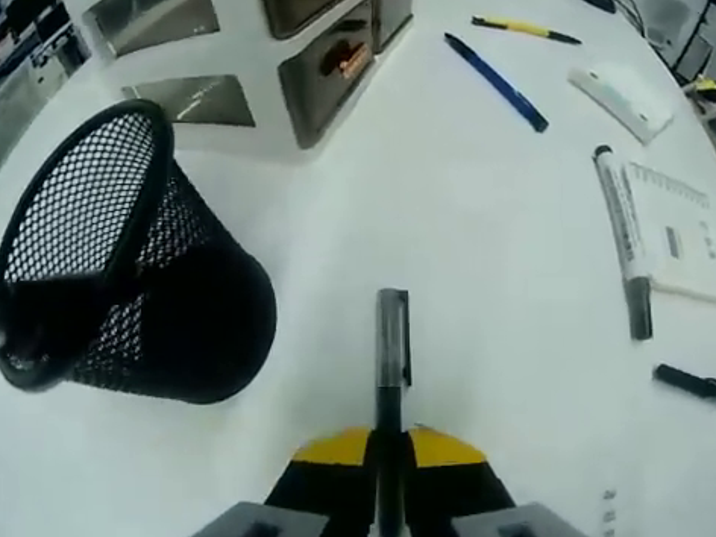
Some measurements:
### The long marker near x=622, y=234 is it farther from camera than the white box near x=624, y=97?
no

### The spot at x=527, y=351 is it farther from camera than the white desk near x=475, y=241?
no

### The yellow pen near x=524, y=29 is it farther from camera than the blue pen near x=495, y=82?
yes

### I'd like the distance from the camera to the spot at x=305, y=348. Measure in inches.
5.3 in

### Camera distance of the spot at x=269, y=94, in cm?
12.9 cm

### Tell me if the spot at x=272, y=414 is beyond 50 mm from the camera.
yes

